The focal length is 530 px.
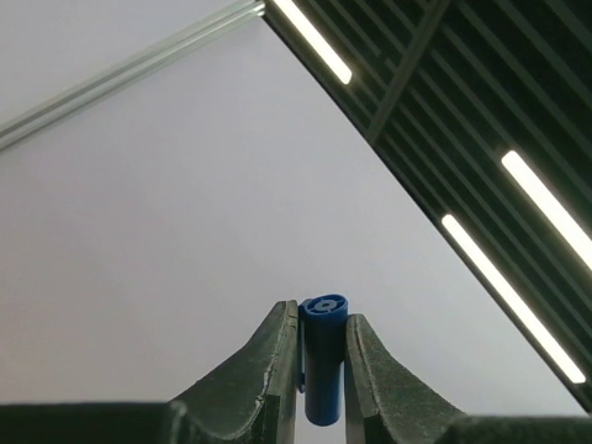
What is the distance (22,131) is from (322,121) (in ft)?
1.66

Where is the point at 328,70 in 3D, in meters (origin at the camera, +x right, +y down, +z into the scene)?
(0.201, -0.902, 3.249)

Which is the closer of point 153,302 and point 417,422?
point 417,422

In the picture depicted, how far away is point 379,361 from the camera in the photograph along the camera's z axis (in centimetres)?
10.0

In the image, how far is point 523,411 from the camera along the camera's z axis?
863 mm

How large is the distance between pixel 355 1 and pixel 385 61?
13.04 inches

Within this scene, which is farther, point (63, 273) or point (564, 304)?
point (564, 304)

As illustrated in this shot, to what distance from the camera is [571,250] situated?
2437 millimetres

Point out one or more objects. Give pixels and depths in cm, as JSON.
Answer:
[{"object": "cap", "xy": [323, 355], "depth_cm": 13.9}]

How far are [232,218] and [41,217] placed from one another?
0.30 metres

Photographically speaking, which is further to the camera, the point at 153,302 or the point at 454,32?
the point at 454,32

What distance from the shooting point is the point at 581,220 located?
2.29 m

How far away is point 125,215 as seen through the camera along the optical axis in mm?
896

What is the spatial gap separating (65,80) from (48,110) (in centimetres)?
5.7

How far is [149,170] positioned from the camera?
926 millimetres

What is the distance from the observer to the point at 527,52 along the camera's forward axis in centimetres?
215.1

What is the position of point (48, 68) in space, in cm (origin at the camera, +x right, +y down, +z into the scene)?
(-38.6, -23.9, 86.7)

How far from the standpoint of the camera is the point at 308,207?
93.6cm
